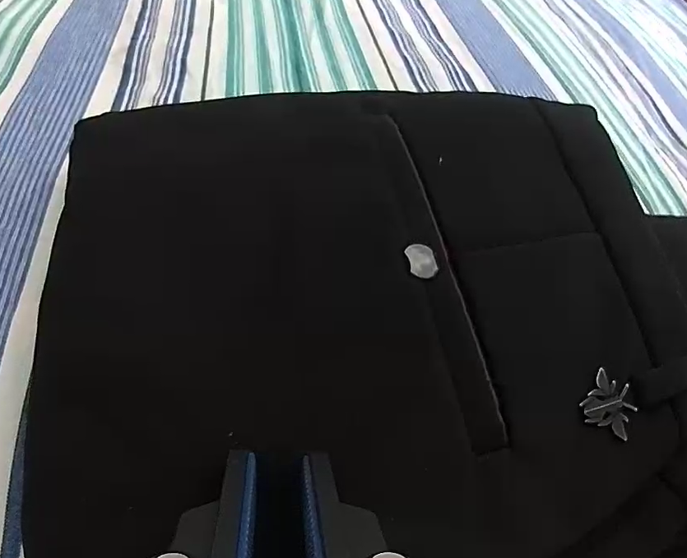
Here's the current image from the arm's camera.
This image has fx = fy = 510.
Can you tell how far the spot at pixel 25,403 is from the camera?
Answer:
14.3 cm.
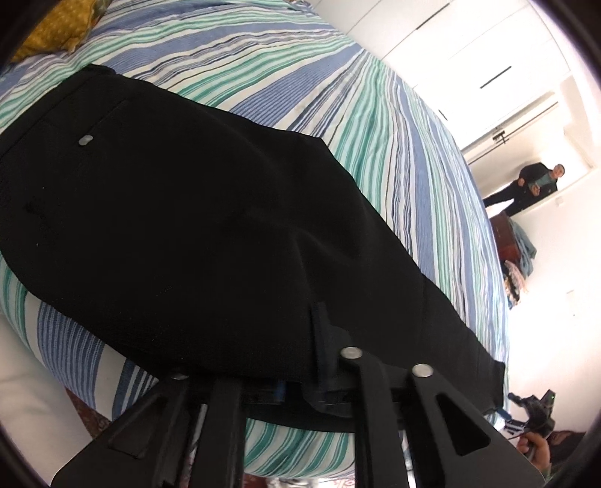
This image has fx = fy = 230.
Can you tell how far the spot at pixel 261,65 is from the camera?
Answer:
28.5 cm.
